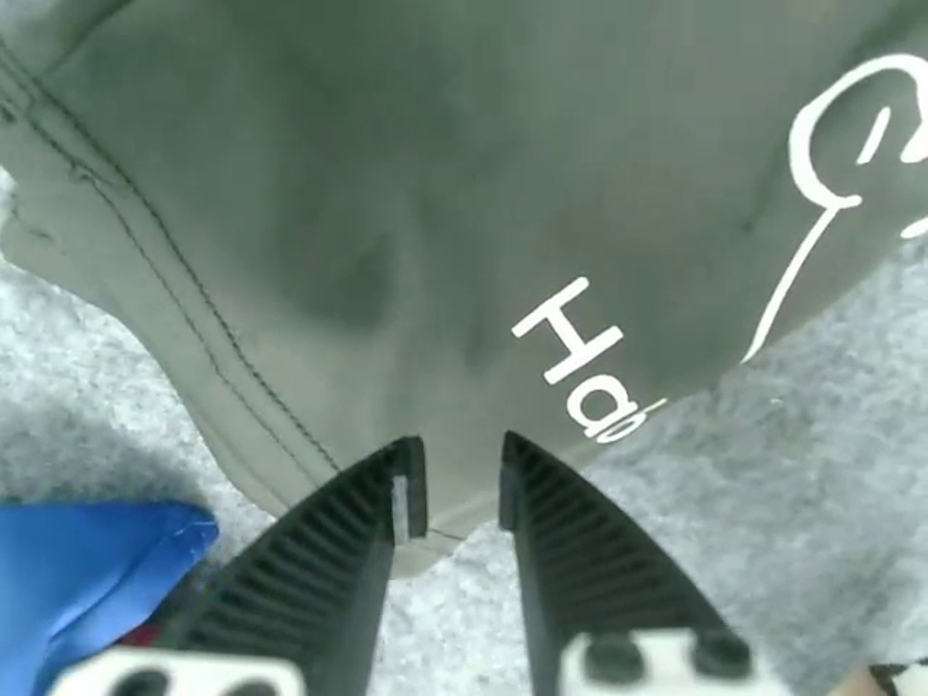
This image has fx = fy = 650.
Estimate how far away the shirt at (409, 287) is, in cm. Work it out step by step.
True span: about 19.1 cm
Opposite edges: (63, 287), (848, 287)
Span in the image = 848 - 63 = 785 px
Depth = focal length * true span / span in the image = 650 * 19.1 / 785 = 15.8 cm
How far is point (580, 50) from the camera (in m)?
0.134
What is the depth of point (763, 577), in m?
0.210
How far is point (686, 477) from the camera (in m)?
0.190
